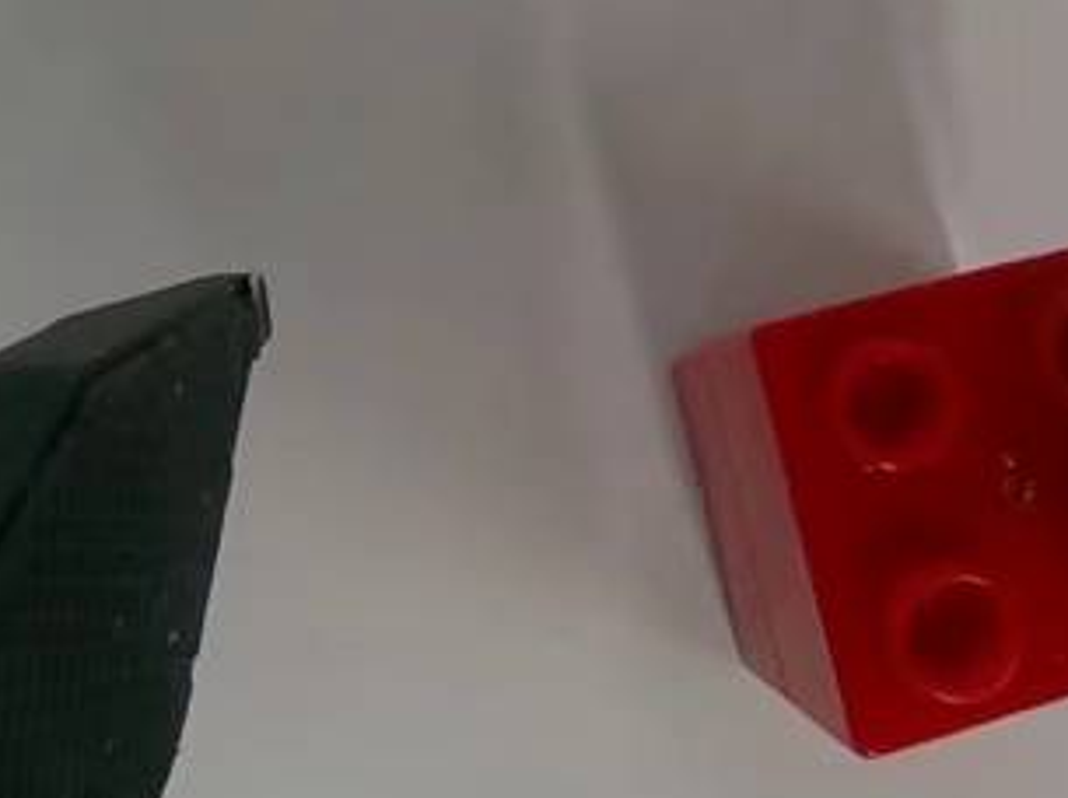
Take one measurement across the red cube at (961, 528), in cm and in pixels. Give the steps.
Physical size: about 3.1 cm
Edge pixels: (896, 293), (1014, 714)
Size in the image = sqrt((1014 - 896)^2 + (714 - 293)^2) = 437 px
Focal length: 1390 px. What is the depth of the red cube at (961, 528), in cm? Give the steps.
Depth = focal length * physical size / size in the image = 1390 * 3.1 / 437 = 9.9 cm
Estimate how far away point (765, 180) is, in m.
0.135
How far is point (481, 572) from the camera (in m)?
0.121
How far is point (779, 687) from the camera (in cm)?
11.3
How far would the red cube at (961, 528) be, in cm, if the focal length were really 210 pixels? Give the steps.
Depth = focal length * physical size / size in the image = 210 * 3.1 / 437 = 1.5 cm
